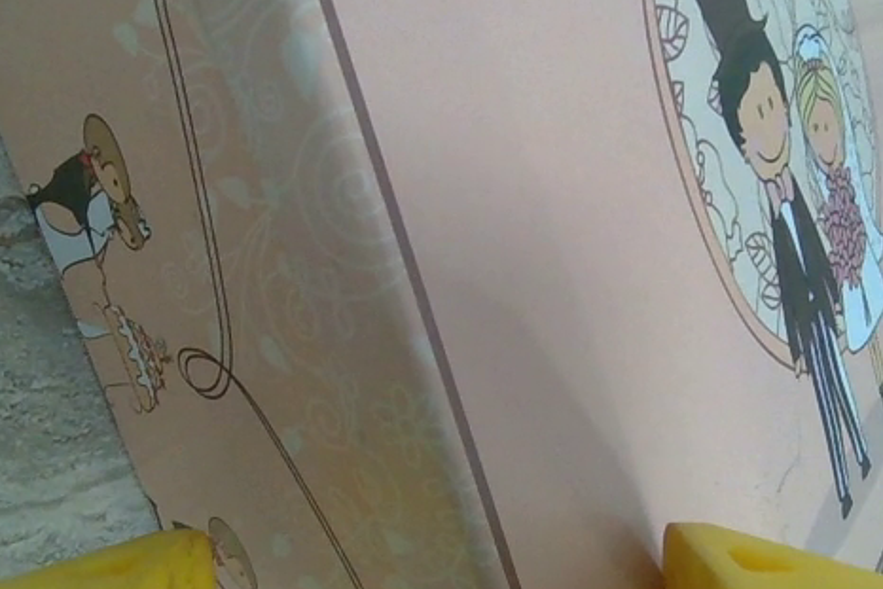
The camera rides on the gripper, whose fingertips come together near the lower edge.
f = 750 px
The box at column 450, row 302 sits 0.039 m from the gripper's fingertips.
